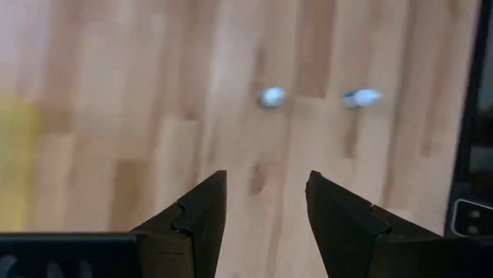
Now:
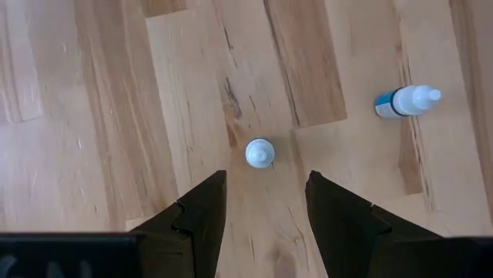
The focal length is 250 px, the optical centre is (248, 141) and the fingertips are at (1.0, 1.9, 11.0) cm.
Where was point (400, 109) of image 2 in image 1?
[357, 101]
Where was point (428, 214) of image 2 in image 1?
[353, 174]
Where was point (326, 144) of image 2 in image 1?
[308, 111]
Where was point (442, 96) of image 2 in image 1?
[382, 96]
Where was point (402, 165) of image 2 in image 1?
[346, 139]
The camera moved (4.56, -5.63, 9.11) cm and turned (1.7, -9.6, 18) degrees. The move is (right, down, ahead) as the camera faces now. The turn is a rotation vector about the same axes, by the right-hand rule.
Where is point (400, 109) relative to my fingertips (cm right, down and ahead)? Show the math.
In image 1: (357, 101)
Lens distortion: small
With the camera's turn undone = (357, 101) rotated by (-1.7, 9.6, -18) degrees = (391, 64)
Disparity in y = 64 − 109 = -45 px
Pixels from centre = 64 − 141 = -77 px
Depth = (focal length × move down − pixels from centre × move ahead) / disparity = (250 × (-5.63) − (-77) × 9.11) / (-45) = (-1407.5 − (-701.47)) / (-45) = -706.03 / (-45) = 15.7 cm
Right of the camera = (x − centre x) × depth / focal length = (400 − 248) × 15.7 / 250 = 9.5 cm
Down from the camera = (y − centre y) × depth / focal length = (109 − 141) × 15.7 / 250 = -2.0 cm
Offset = (right, down, depth) − fingertips = (9.5, -2.0, 15.7) − (1.0, 1.9, 11.0) = (8.5, -3.9, 4.7) cm
Is that point where the fingertips would close? no
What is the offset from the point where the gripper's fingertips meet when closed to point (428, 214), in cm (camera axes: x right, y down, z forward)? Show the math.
In image 1: (353, 174)
Lens distortion: small
With the camera's turn undone = (353, 174) rotated by (-1.7, 9.6, -18) degrees = (413, 141)
Disparity in y = 141 − 214 = -73 px
Pixels from centre = 141 − 141 = 0 px
Depth = (focal length × move down − pixels from centre × move ahead) / disparity = (250 × (-5.63) − 0 × 9.11) / (-73) = (-1407.5 − 0) / (-73) = -1407.5 / (-73) = 19.3 cm
Right of the camera ≈ 14.1 cm
Down from the camera ≈ 5.7 cm
Offset = (right, down, depth) − fingertips = (14.1, 5.7, 19.3) − (1.0, 1.9, 11.0) = (13.1, 3.8, 8.3) cm
Is that point where the fingertips would close? no
